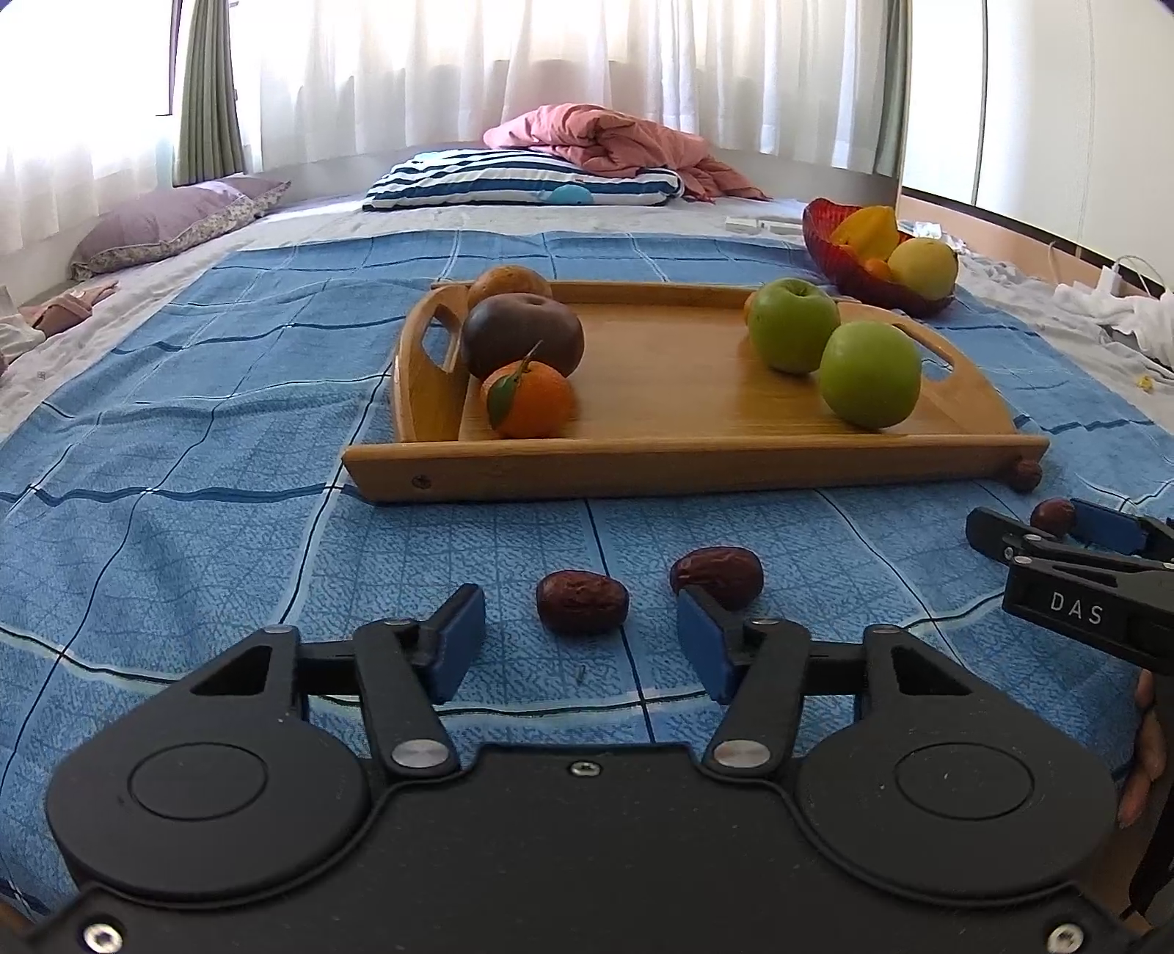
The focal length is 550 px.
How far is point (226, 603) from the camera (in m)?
0.156
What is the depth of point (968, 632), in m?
0.158
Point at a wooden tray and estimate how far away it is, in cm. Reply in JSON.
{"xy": [679, 405], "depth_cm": 28.6}
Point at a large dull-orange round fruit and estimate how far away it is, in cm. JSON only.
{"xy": [503, 279], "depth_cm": 31.1}
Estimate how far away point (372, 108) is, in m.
1.330
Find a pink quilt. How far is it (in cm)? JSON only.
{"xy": [601, 140], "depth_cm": 105.6}
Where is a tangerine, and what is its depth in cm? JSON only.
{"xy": [527, 398], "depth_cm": 23.5}
